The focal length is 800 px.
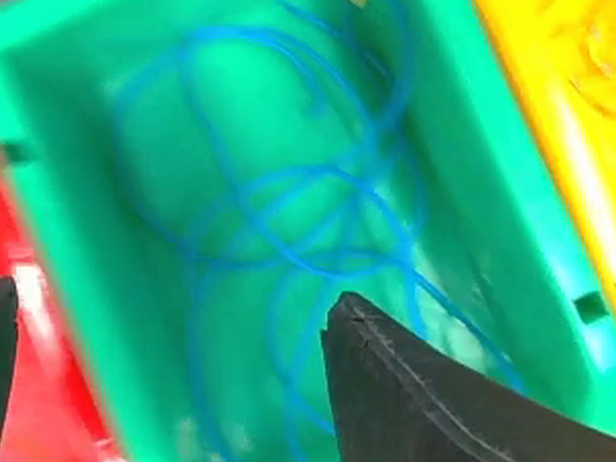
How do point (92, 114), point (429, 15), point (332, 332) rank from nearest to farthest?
1. point (332, 332)
2. point (429, 15)
3. point (92, 114)

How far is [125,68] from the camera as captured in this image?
0.848 feet

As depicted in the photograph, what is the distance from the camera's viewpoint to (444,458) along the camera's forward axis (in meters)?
0.087

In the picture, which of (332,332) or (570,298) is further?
(570,298)

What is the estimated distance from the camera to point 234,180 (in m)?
0.268

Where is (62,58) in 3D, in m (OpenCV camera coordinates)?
(-0.069, -0.049, 0.216)

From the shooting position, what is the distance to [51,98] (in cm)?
22.3

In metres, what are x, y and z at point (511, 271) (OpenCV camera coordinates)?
(0.052, 0.010, 0.220)

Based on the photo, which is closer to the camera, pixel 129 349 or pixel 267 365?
pixel 129 349

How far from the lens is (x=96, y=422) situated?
0.639ft

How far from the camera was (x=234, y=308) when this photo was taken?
270 millimetres

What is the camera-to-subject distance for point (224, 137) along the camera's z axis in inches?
10.53

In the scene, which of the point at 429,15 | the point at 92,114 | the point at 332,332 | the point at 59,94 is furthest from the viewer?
the point at 92,114

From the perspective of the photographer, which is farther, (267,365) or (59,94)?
(267,365)

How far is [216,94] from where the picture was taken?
26.6 centimetres

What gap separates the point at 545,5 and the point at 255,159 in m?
0.104

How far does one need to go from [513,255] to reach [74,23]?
0.126 m

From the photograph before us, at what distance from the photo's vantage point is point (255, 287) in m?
0.270

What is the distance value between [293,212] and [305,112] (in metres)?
0.033

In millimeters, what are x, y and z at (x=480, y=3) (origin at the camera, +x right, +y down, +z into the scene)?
(39, -53, 191)

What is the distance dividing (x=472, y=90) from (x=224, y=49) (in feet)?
0.337

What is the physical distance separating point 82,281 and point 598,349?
0.402 ft

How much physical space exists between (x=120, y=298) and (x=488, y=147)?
10.1cm
